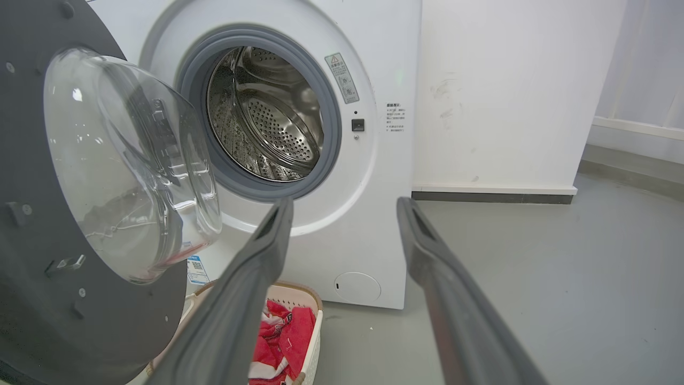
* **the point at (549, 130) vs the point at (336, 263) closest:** the point at (336, 263)
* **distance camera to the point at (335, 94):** 45.6 cm
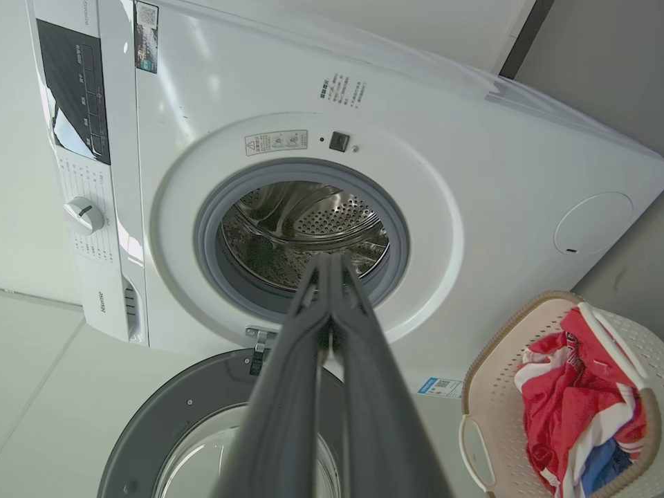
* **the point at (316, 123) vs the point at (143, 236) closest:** the point at (316, 123)
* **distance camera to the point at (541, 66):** 81.2 cm
